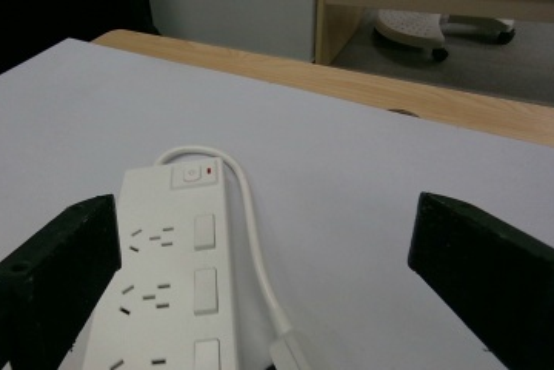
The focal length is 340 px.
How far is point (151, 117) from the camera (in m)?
0.383
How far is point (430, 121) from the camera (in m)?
0.325
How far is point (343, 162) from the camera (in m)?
0.299
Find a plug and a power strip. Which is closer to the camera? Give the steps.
Plug: pixel (293, 350), depth ≈ 16.5 cm
Power strip: pixel (163, 316), depth ≈ 19.4 cm
Comparison: 16.5 < 19.4
Closer to the camera: plug
